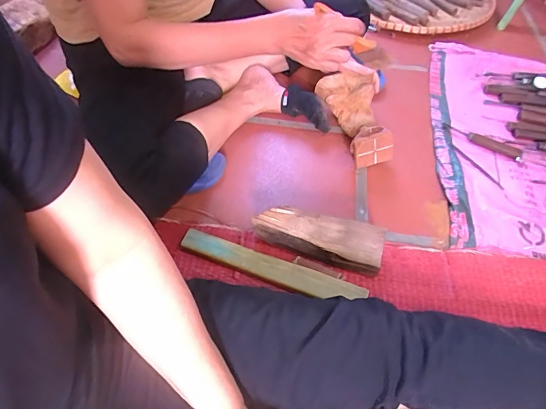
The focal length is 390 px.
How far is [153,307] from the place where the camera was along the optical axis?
359mm

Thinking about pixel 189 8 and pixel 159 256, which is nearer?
pixel 159 256

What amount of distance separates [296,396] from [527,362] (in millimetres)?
275

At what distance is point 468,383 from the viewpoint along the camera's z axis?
42.7cm

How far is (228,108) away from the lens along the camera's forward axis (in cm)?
70.4

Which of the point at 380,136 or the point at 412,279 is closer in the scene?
the point at 412,279

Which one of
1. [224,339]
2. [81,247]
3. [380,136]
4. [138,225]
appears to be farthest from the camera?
[380,136]

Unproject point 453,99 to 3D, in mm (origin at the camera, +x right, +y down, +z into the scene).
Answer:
(402, -235, 838)

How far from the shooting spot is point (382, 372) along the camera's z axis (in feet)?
1.335

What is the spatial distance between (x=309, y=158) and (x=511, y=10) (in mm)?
736

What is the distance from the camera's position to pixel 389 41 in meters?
0.955

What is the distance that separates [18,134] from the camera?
221 mm

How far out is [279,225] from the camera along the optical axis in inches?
22.41

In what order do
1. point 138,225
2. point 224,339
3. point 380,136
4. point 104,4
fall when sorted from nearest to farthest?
point 138,225, point 224,339, point 104,4, point 380,136

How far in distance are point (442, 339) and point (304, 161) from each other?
403mm

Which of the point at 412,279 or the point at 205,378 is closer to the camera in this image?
the point at 205,378

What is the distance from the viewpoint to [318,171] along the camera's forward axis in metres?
0.718

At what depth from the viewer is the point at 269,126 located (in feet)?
2.566

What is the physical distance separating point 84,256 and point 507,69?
38.62 inches

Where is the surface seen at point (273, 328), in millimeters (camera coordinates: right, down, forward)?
(1, 132, 413)

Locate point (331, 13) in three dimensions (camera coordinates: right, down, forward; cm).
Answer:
(8.4, -27.0, 54.3)

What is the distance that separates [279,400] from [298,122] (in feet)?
1.702

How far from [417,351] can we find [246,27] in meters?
0.482
